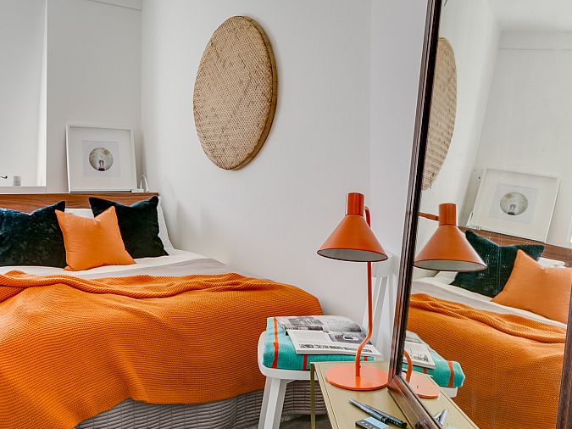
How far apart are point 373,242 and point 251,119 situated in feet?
5.50

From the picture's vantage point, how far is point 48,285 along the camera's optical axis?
8.19 ft

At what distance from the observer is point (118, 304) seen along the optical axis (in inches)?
89.6

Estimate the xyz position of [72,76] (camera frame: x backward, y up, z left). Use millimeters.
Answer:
(-4118, 1046, 1623)

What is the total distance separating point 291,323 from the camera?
6.84 feet

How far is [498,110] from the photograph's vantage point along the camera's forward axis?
3.32 feet

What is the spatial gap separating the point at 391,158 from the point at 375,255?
498mm

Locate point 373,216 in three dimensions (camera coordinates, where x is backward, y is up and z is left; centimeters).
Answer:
(-220, -1, -33)

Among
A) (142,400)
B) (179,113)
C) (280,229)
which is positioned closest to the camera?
(142,400)

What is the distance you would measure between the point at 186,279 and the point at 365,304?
96 cm

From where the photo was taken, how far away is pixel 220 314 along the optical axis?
2.35 metres

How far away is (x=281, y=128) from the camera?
9.59 feet

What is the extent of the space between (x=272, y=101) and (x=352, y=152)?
69 centimetres

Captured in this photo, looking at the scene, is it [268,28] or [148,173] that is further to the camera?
[148,173]

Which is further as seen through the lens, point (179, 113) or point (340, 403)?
point (179, 113)

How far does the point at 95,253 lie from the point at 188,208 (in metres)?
0.82

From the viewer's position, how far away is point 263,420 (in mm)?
2315

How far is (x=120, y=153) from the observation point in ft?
14.2

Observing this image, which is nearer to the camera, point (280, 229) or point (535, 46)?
point (535, 46)

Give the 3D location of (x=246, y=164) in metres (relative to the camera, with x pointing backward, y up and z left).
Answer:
(-3.21, 0.29, 0.23)

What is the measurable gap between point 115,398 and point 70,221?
60.3 inches

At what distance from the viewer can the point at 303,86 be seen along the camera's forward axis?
276cm

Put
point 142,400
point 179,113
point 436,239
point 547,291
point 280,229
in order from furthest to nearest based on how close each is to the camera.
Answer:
point 179,113 > point 280,229 > point 142,400 > point 436,239 > point 547,291
